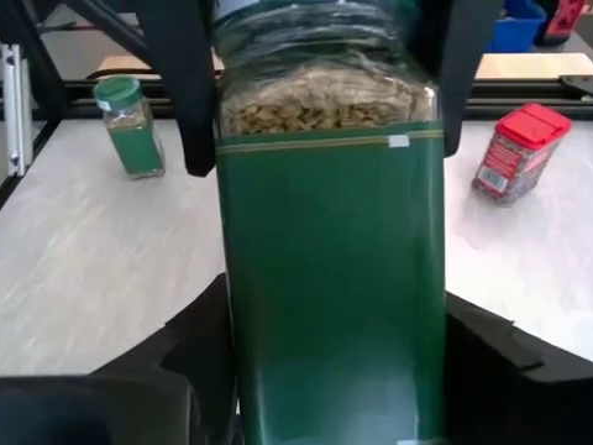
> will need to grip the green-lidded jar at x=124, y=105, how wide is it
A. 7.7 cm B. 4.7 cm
B. 4.7 cm
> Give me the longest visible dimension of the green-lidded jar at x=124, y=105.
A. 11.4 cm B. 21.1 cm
A. 11.4 cm
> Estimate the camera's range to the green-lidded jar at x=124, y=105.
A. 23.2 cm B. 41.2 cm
B. 41.2 cm
